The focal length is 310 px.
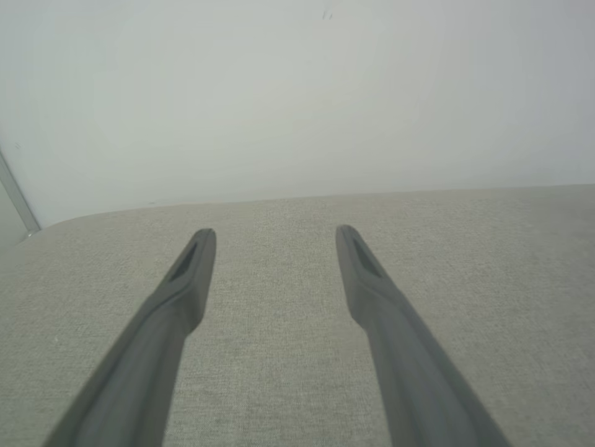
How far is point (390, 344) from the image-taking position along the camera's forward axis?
6.6 centimetres

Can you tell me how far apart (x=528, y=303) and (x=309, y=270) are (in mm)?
187

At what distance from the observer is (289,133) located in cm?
58.4

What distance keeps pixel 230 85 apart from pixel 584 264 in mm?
552

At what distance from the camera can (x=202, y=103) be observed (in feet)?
1.816

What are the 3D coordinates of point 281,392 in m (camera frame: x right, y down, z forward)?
(-0.011, 0.112, 0.203)

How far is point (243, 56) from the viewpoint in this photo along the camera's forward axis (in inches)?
20.24

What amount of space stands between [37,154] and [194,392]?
0.661 metres

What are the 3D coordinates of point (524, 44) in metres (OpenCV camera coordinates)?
(0.395, -0.312, 0.508)

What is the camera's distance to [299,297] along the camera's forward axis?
0.272 meters

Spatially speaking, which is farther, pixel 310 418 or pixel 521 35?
pixel 521 35

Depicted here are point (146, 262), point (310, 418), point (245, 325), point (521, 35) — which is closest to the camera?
point (310, 418)

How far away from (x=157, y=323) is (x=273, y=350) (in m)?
0.173

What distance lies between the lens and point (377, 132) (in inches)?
23.07

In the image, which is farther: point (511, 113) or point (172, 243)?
point (511, 113)

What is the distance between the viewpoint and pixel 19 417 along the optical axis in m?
0.194

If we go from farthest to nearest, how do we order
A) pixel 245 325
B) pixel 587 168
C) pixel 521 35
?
1. pixel 587 168
2. pixel 521 35
3. pixel 245 325

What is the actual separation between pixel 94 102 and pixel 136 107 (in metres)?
0.078

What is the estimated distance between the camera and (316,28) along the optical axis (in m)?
0.495

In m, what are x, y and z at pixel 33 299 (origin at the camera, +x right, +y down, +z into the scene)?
(-0.265, 0.077, 0.294)

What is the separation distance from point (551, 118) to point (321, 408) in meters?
0.695

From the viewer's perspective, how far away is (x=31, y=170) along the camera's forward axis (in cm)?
61.6

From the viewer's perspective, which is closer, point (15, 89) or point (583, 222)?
point (583, 222)
